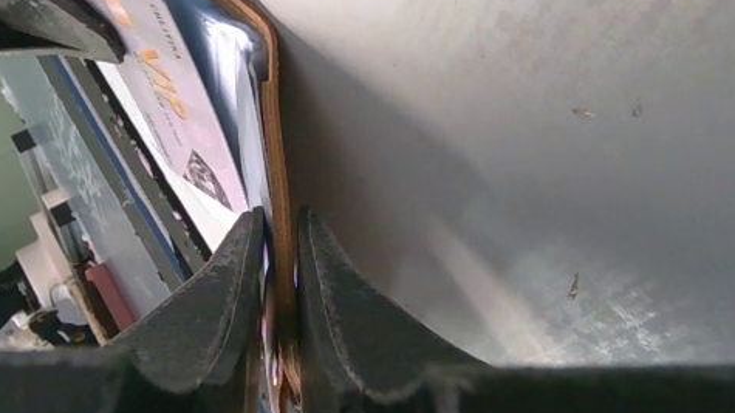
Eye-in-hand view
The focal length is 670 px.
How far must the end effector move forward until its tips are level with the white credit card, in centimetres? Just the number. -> 7.0
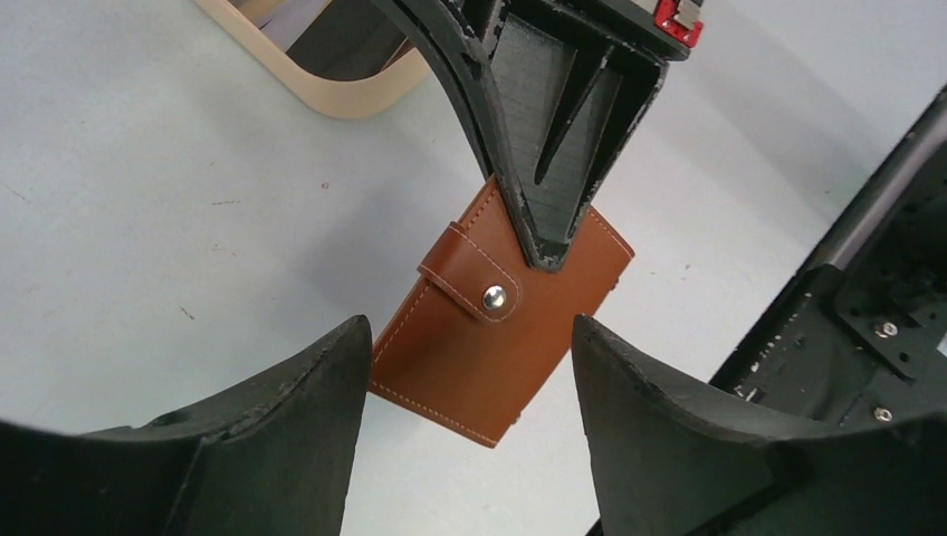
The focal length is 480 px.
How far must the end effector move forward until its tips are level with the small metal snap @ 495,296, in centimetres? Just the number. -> 2.2
